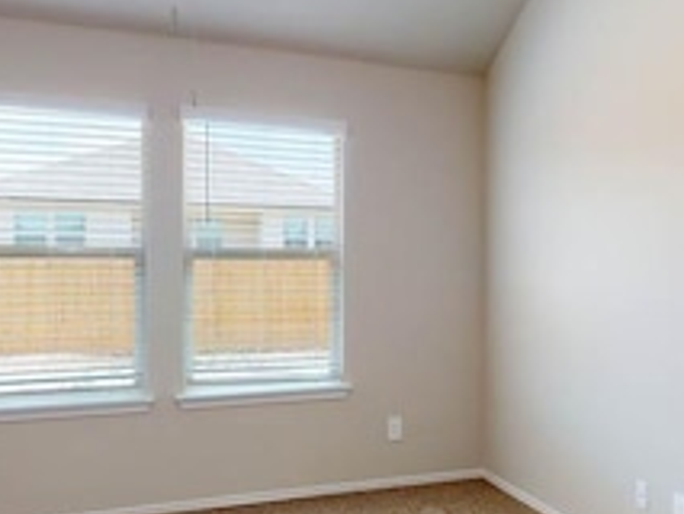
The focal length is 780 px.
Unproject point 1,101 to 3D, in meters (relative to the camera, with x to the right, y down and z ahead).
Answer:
(-1.61, -0.73, 4.14)

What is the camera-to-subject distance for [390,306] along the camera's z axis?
15.1ft

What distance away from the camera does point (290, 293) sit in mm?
4554

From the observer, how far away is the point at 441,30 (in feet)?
14.5

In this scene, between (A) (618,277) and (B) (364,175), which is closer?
(A) (618,277)

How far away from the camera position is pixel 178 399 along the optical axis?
168 inches

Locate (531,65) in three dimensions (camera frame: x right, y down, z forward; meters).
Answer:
(1.05, -1.02, 4.23)

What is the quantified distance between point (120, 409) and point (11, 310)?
0.73 metres

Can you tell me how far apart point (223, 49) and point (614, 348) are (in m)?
2.61

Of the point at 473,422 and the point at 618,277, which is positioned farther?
the point at 473,422

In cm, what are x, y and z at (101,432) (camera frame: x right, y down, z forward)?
(-122, 93, 417)

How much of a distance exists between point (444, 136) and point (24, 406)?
8.98 feet

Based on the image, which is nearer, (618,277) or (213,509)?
(618,277)

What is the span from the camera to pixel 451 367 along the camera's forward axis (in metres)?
4.68

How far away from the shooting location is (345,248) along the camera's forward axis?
4.56 m

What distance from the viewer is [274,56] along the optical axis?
14.7 ft

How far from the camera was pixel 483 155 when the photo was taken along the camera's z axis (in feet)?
15.6

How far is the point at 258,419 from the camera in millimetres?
4391

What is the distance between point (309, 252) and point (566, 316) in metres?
1.56

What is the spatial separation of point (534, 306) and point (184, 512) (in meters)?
2.19

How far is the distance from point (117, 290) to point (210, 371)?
65 cm
